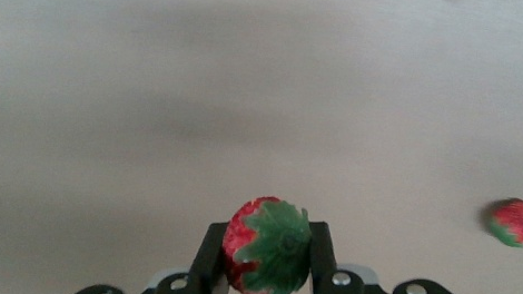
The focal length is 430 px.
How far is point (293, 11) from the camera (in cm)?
33.6
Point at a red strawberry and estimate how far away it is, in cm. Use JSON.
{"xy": [267, 248], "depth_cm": 13.5}
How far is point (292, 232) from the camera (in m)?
0.141
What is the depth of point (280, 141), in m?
0.358
